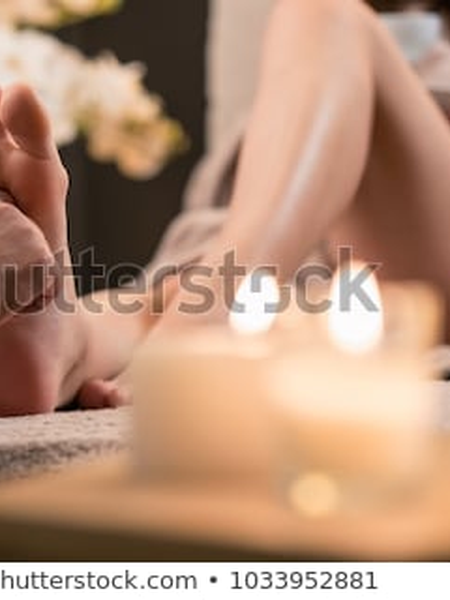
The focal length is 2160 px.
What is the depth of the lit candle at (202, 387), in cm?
119.9
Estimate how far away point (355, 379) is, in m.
1.174
